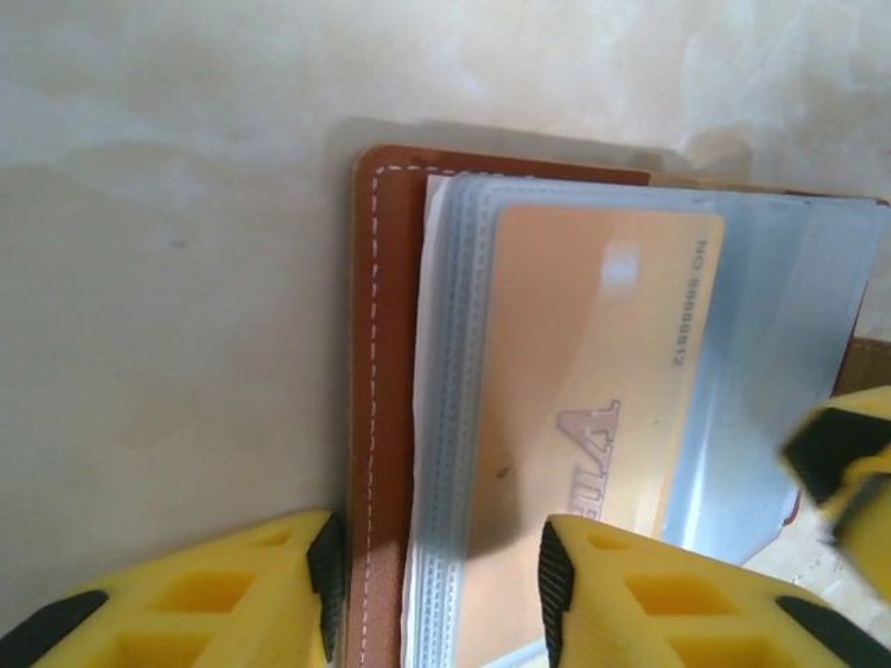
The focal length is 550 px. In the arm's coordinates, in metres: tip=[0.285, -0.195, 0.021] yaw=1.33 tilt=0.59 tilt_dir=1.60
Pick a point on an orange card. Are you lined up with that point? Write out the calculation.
Orange card: at (586, 376)
Where the gripper would land: (441, 538)
Offset right in the picture ≈ 0.027 m
Offset up in the picture ≈ 0.026 m
Picture right, in the arm's axes = (cos(yaw), sin(yaw)) = (cos(1.33), sin(1.33)) = (0.238, 0.971)
Picture up, in the arm's axes = (-sin(yaw), cos(yaw)) = (-0.971, 0.238)
Move = offset right × picture right + offset up × picture up = 0.027 × (0.238, 0.971) + 0.026 × (-0.971, 0.238) = (-0.019, 0.032) m
New position = tip + move = (0.285, -0.195) + (-0.019, 0.032) = (0.266, -0.163) m
Distance to move = √((-0.019)² + 0.032²) = 0.037 m
Lined up (within 0.02 m)? 0.037 ≥ 0.02, so no
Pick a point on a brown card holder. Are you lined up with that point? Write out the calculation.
Brown card holder: at (380, 348)
Where the gripper would land: (441, 538)
Offset right in the picture ≈ -0.010 m
Offset up in the picture ≈ 0.036 m
Picture right, in the arm's axes = (cos(yaw), sin(yaw)) = (cos(1.33), sin(1.33)) = (0.238, 0.971)
Picture up, in the arm's axes = (-sin(yaw), cos(yaw)) = (-0.971, 0.238)
Move = offset right × picture right + offset up × picture up = -0.010 × (0.238, 0.971) + 0.036 × (-0.971, 0.238) = (-0.037, -0.001) m
New position = tip + move = (0.285, -0.195) + (-0.037, -0.001) = (0.248, -0.196) m
Distance to move = √((-0.037)² + (-0.001)²) = 0.037 m
Lined up (within 0.02 m)? 0.037 ≥ 0.02, so no
